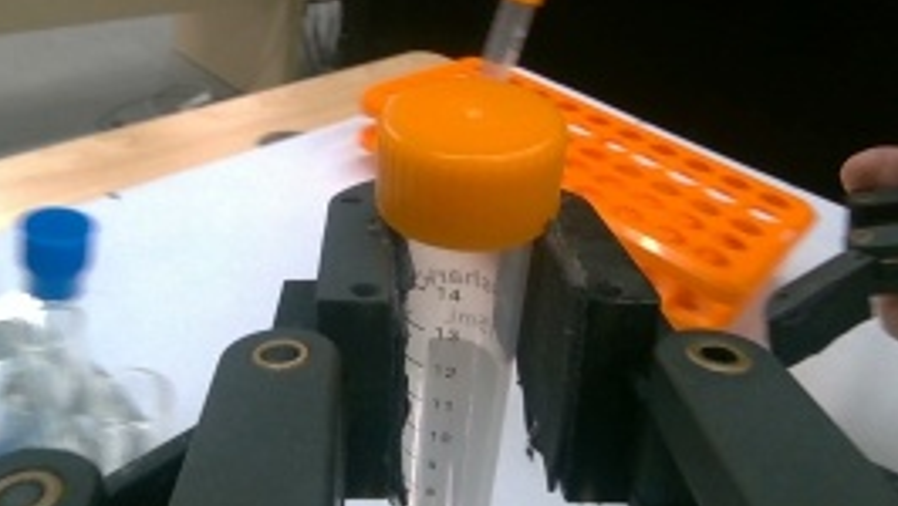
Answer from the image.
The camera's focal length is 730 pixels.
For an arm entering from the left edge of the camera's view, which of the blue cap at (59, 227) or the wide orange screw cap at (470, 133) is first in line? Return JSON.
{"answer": "the blue cap"}

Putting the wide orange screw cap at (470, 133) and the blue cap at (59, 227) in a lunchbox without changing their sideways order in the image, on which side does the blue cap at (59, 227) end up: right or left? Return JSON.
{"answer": "left"}

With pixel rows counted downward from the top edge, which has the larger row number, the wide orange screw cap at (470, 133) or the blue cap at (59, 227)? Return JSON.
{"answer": "the blue cap"}

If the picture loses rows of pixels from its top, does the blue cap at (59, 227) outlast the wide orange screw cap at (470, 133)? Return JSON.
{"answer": "yes"}

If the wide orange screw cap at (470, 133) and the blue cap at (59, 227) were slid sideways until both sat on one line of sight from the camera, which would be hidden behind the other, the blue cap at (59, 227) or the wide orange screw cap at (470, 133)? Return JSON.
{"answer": "the blue cap"}

